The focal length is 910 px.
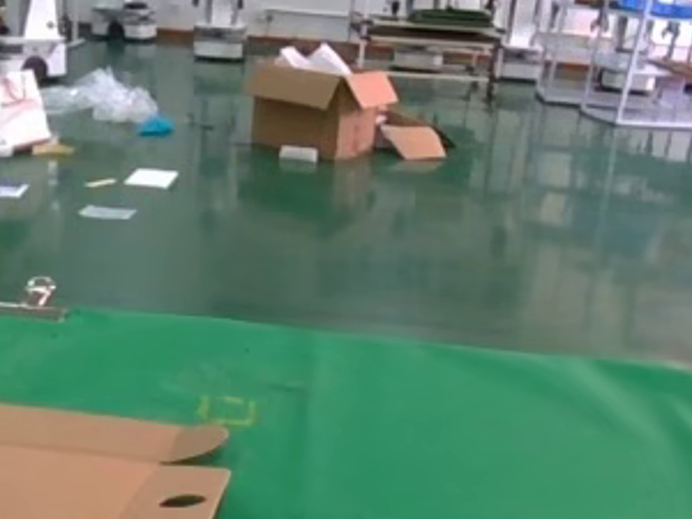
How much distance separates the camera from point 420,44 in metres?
5.673

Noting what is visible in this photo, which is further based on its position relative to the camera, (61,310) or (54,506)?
(61,310)

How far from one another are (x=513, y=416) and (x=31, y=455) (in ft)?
1.101

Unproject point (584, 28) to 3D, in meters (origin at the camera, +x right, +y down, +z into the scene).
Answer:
(1.460, -1.414, 5.827)

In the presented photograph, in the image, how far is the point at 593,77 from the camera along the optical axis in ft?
18.493

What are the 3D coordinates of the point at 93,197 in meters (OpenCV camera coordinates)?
(-0.975, -0.238, 3.444)

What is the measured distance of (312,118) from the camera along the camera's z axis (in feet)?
13.581

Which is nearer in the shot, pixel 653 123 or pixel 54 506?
pixel 54 506

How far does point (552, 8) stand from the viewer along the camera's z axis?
5735 millimetres

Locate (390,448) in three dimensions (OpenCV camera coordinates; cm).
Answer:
(2.9, 12.6, 59.6)

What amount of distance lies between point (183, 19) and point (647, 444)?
5.811 m

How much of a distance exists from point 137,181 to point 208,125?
916 mm

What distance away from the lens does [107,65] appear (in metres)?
5.423

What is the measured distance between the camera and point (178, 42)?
19.874 feet

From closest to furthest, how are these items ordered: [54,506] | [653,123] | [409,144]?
[54,506] < [409,144] < [653,123]

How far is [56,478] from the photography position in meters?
0.490

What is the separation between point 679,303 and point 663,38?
123.16 inches

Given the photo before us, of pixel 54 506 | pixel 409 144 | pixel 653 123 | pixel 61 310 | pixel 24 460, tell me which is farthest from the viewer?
pixel 653 123

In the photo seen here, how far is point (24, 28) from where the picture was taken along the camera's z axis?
15.713 ft

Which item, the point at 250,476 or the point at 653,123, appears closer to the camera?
the point at 250,476

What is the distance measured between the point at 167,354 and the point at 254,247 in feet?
8.033

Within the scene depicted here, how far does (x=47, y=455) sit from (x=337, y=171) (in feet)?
11.696

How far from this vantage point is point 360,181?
3980 millimetres
